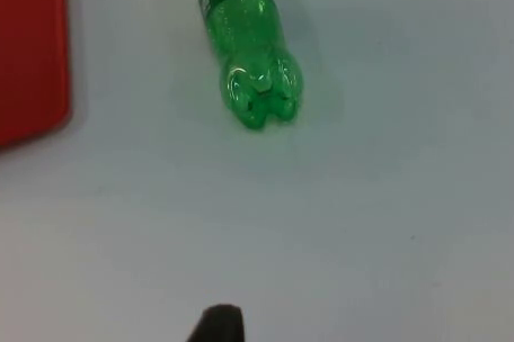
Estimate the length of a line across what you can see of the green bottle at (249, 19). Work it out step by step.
True span ≈ 5.7 cm
Edge pixels: (208, 30), (278, 12)
Apparent span = √((278 − 208)² + (30 − 12)²) = 72 px
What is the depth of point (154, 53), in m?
0.58
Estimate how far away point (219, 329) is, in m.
0.11
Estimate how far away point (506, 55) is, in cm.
56.0
